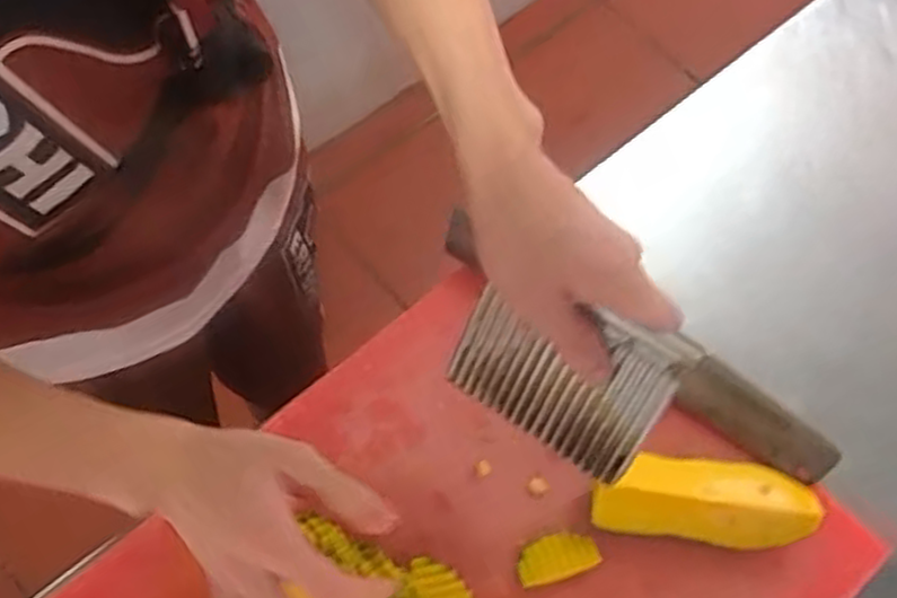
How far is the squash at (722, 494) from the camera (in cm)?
52.8
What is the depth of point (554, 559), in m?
0.521
